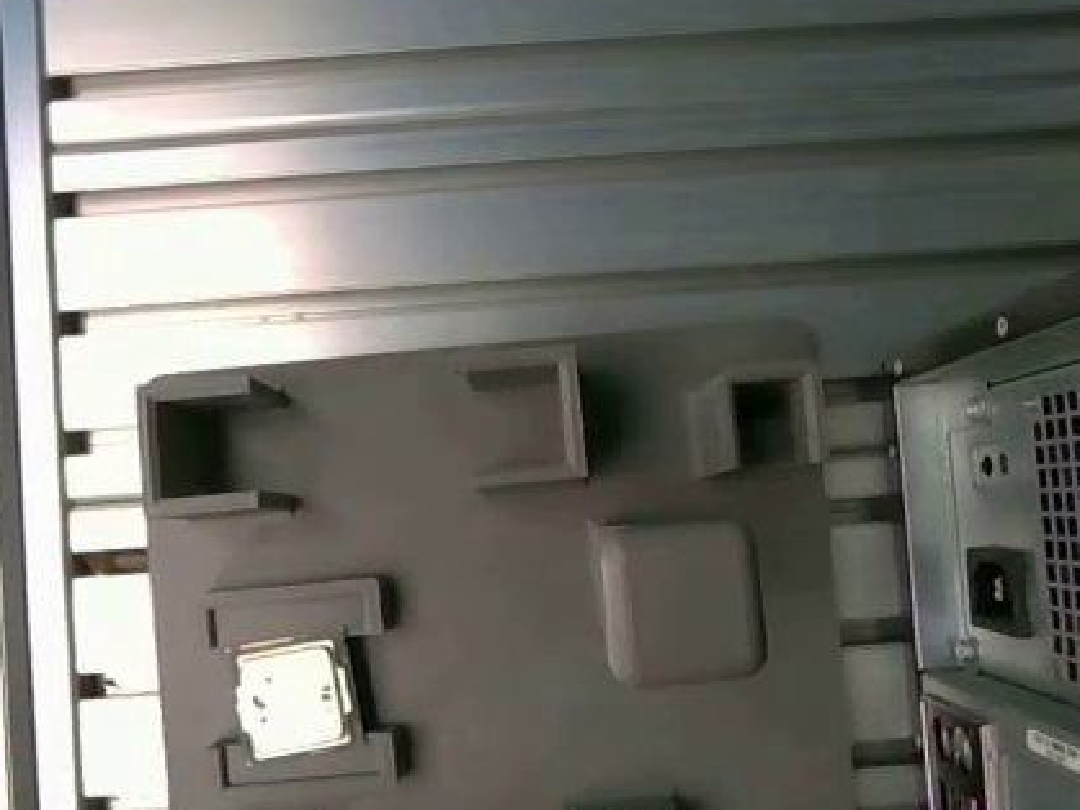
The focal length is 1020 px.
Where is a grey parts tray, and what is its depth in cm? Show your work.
Pixel: (550, 553)
Opposite edges: (163, 688), (836, 630)
Apparent size = √((836 − 163)² + (688 − 630)²) = 675 px
Actual size ≈ 21.7 cm
Distance from the camera = focal length × actual size ÷ apparent size = 1020 × 21.7 ÷ 675 = 32.8 cm
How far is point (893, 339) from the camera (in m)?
0.338
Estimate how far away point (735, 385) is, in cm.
29.6
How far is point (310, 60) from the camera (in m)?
0.341
